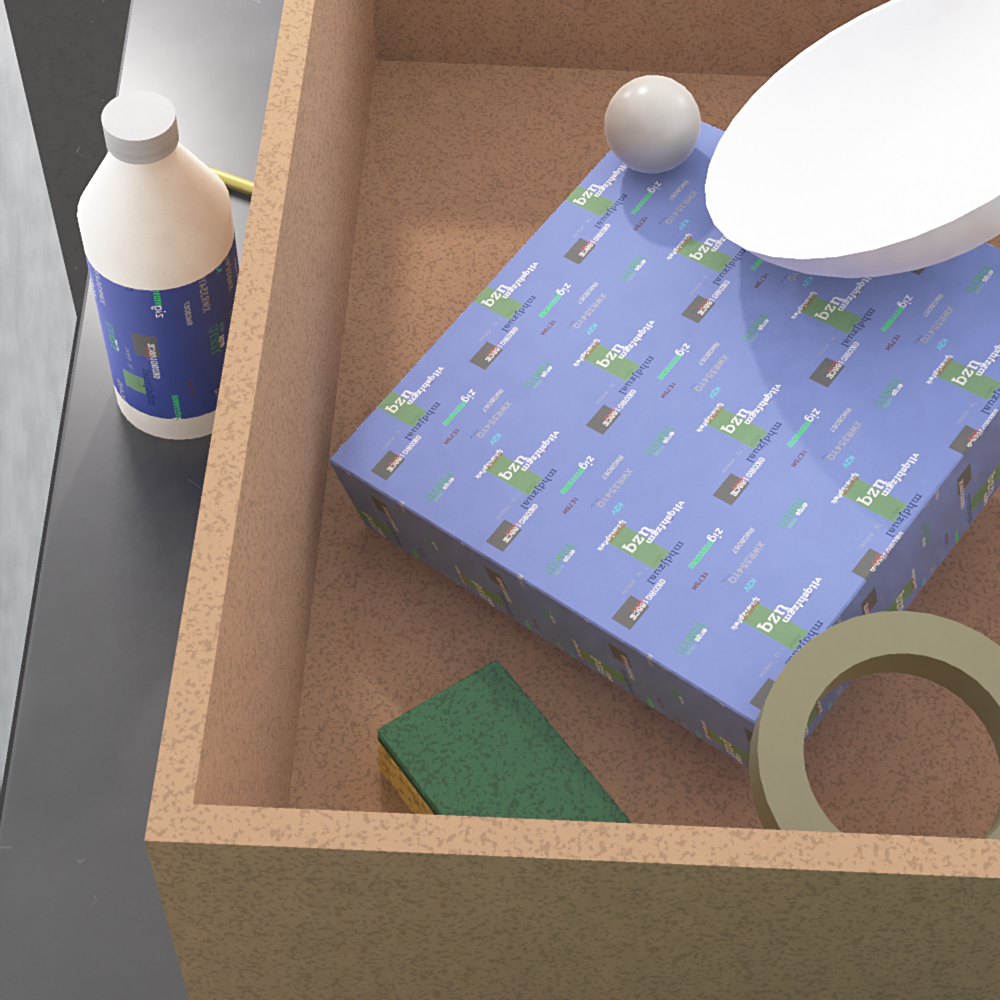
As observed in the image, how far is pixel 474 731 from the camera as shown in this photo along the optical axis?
29.63 inches

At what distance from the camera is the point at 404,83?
1032mm

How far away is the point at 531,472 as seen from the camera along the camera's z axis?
30.57 inches

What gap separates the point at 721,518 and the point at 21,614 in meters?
1.10

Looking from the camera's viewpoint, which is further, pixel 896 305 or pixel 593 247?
pixel 593 247

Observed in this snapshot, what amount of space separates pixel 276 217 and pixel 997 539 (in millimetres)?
379

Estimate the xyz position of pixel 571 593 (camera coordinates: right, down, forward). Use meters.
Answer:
(0.028, 0.037, 0.740)

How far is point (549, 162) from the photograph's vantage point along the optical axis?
997 millimetres

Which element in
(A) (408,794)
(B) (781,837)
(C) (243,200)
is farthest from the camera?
(C) (243,200)

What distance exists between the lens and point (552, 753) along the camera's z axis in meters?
0.75

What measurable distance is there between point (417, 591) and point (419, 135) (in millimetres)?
295

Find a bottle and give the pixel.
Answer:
(160,268)

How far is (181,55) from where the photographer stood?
3.434 feet

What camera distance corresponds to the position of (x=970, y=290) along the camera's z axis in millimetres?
772

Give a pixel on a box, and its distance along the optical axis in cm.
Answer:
(689, 444), 76.5 cm

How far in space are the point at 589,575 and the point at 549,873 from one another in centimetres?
23.3

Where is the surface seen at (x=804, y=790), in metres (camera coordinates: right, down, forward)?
(0.107, 0.102, 0.658)

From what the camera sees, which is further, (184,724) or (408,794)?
(408,794)

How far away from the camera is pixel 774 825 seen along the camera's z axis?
0.66 metres
